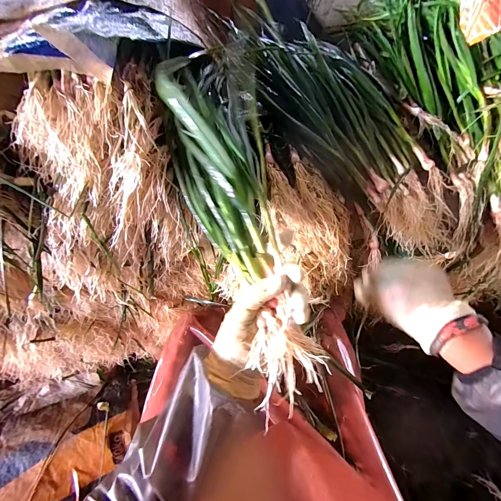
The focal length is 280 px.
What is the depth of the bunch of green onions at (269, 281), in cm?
31.3
